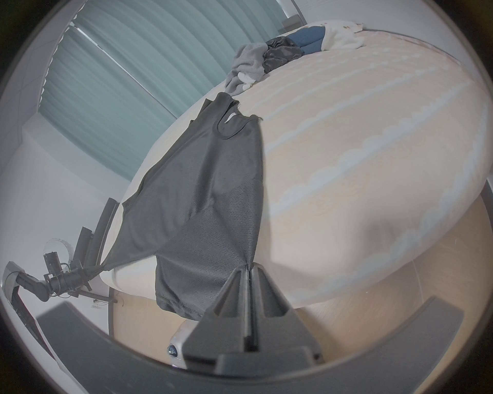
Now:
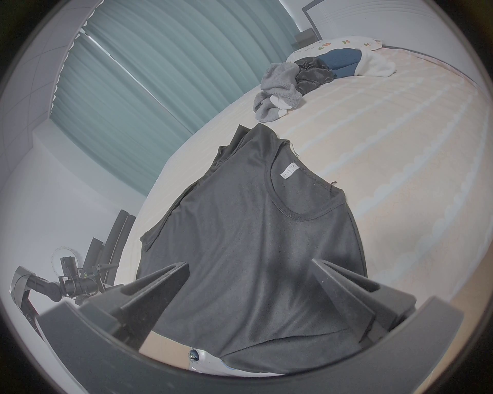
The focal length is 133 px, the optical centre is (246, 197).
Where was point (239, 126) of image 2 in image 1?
[206, 100]
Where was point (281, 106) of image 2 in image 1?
[246, 80]
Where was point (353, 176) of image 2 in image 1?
[281, 118]
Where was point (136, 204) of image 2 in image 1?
[122, 190]
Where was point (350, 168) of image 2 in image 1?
[281, 113]
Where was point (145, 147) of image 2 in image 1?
[131, 133]
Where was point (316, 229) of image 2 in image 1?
[238, 160]
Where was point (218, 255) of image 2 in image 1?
[169, 201]
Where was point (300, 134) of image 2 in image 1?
[252, 100]
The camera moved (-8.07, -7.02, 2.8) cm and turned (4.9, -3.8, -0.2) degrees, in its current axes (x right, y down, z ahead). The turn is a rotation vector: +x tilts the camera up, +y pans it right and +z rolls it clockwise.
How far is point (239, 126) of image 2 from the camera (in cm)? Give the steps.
Same point in image 1: (206, 100)
Lens distortion: too large to triangulate
Depth by eye ≈ 39.1 cm
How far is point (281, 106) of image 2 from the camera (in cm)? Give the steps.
Same point in image 1: (246, 80)
Lens distortion: too large to triangulate
Depth by eye ≈ 34.7 cm
